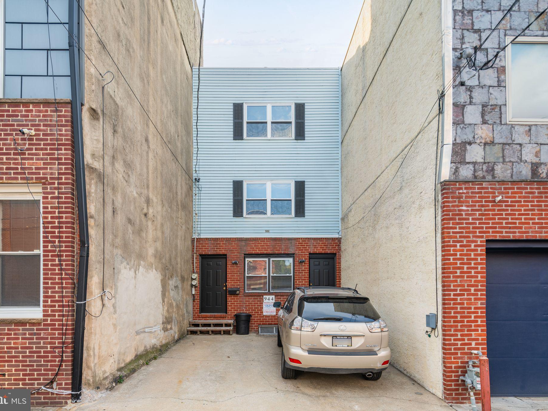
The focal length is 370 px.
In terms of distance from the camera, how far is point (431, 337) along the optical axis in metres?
6.08

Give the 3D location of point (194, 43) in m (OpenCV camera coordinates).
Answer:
(-3.22, -6.61, 15.08)

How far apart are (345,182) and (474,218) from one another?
732cm

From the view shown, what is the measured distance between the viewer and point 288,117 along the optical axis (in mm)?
13987

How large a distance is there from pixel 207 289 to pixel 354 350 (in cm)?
812

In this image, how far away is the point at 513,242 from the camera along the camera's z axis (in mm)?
5985

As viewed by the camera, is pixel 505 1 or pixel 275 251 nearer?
pixel 505 1

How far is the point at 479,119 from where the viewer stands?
5.92 metres

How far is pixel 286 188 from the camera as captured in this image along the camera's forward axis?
44.9 feet

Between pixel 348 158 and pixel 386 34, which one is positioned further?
pixel 348 158

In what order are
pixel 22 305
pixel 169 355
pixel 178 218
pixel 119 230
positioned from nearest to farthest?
pixel 22 305 → pixel 119 230 → pixel 169 355 → pixel 178 218

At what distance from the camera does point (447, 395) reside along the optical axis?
5.65 meters

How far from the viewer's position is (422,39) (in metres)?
6.77

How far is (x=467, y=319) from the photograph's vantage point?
18.8 ft

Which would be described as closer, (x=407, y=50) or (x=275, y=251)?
(x=407, y=50)

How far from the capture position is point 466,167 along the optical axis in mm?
5879

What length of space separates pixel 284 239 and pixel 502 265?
7905 millimetres

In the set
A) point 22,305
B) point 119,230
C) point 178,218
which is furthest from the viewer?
point 178,218

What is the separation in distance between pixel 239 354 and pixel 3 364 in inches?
195

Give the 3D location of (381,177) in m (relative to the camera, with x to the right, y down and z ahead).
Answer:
(2.61, -0.68, 9.01)

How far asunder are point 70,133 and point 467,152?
6.13 meters

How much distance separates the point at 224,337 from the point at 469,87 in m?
9.47

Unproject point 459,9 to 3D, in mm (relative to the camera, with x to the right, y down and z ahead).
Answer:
(2980, -3156, 5973)
